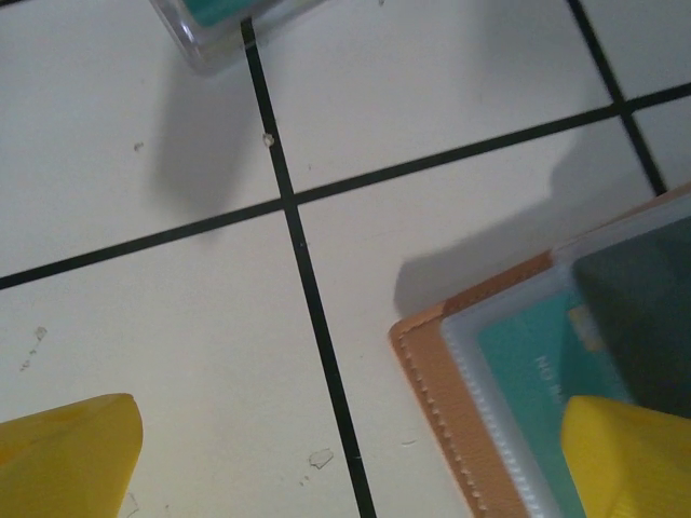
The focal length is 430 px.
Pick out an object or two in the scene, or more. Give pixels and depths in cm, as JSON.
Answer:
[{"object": "teal card", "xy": [529, 367], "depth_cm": 10.0}]

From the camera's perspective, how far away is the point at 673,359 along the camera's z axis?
9.2 centimetres

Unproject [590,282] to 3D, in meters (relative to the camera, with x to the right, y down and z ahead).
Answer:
(0.057, 0.005, 0.099)

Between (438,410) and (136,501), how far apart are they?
0.271ft

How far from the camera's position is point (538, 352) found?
0.100 metres

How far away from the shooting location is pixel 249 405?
0.114 meters

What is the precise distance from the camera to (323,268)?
0.392 ft

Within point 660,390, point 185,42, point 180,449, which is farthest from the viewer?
point 185,42

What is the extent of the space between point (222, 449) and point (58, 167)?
0.100 m

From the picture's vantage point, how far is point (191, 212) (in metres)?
0.126

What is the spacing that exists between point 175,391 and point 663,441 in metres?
0.109

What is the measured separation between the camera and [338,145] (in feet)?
0.415

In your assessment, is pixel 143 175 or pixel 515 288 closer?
pixel 515 288

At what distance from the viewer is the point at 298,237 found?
0.400 ft

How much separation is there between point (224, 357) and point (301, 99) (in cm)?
8.0

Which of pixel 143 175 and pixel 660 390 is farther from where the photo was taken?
pixel 143 175

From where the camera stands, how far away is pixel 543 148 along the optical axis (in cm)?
12.1

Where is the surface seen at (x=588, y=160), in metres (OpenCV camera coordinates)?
(0.069, -0.028, 0.119)
